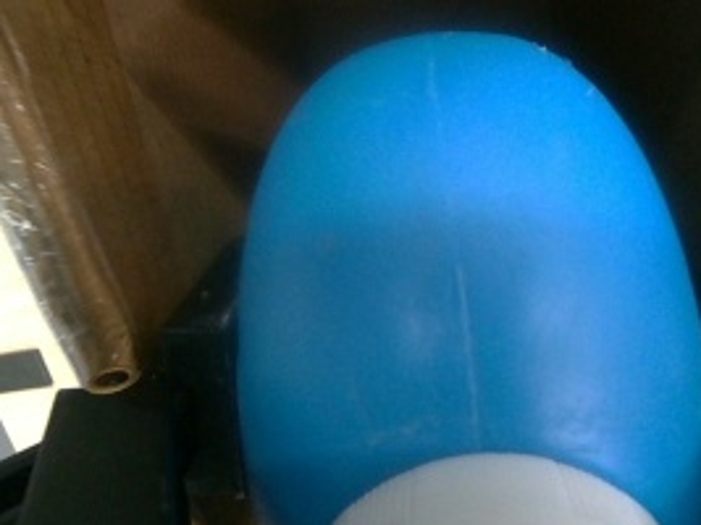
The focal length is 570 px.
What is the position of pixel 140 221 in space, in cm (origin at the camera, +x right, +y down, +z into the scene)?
(-3.1, -0.6, 8.6)

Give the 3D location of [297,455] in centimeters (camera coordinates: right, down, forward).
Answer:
(-0.6, 2.4, 7.3)

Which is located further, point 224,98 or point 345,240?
point 224,98

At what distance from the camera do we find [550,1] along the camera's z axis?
190mm

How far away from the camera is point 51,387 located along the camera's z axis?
302mm

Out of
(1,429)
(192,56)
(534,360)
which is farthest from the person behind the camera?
(1,429)

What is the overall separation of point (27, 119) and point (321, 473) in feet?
0.175

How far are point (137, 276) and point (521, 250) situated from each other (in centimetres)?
5.1

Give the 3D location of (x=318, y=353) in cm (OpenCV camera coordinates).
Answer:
(-0.4, 1.1, 7.3)

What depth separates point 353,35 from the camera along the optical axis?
206mm

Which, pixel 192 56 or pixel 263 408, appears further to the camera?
pixel 192 56

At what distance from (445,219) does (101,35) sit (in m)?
0.055

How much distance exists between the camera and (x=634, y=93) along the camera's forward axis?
12.6 cm

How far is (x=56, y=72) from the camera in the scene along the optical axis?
71 mm

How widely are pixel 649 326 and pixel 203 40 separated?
0.322 feet

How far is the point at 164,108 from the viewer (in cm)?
9.7

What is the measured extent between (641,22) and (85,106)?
0.361 ft

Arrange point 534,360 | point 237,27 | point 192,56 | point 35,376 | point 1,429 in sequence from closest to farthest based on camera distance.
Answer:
1. point 534,360
2. point 192,56
3. point 237,27
4. point 35,376
5. point 1,429

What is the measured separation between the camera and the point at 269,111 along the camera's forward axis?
156mm

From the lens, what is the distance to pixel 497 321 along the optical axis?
2.70 inches

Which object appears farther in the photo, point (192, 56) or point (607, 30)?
point (607, 30)

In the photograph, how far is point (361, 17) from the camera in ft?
0.668

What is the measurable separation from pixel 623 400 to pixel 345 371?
0.034m
